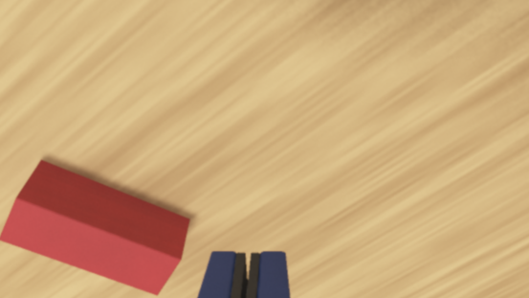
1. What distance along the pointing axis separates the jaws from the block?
0.091m.
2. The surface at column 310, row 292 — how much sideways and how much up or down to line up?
0.018m to the right, then 0.155m down.
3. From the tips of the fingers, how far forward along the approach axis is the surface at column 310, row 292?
0.120m.
